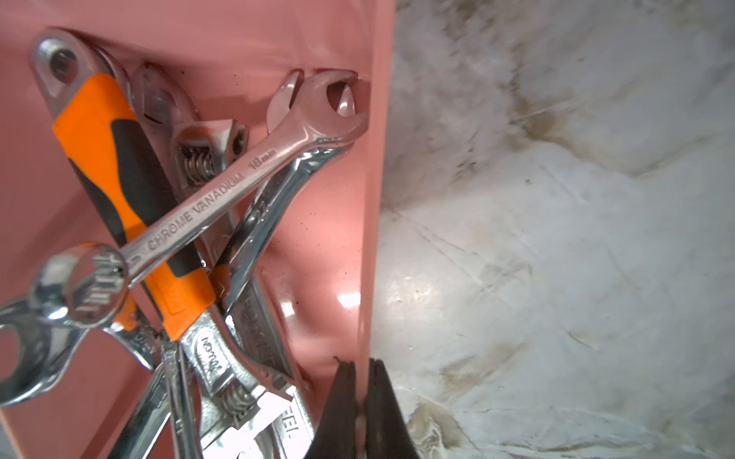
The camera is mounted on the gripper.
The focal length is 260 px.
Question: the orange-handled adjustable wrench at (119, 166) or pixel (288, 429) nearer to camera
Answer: the orange-handled adjustable wrench at (119, 166)

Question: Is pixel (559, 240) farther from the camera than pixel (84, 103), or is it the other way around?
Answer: pixel (559, 240)

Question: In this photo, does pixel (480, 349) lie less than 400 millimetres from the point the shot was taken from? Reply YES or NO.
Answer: YES

